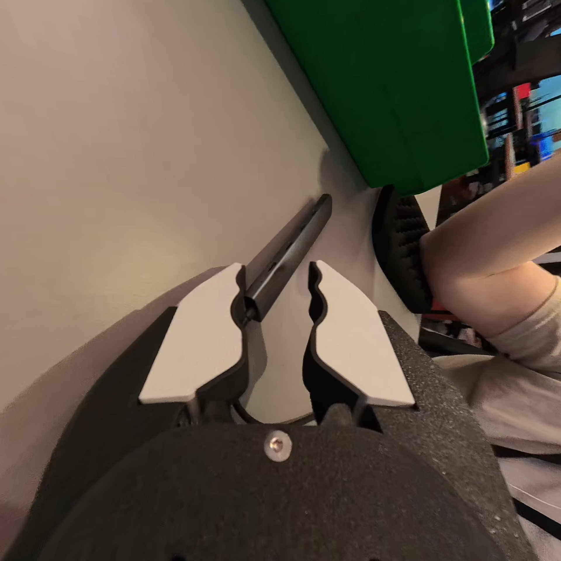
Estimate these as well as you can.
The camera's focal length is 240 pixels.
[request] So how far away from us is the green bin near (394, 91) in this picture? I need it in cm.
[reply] 18.0 centimetres
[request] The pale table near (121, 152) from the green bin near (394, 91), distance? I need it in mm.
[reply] 196 millimetres
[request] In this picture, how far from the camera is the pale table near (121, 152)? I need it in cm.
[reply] 10.8 centimetres
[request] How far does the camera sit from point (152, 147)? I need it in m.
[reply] 0.117 metres
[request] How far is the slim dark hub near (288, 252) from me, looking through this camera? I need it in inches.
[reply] 5.8 inches
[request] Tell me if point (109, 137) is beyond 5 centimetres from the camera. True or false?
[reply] true
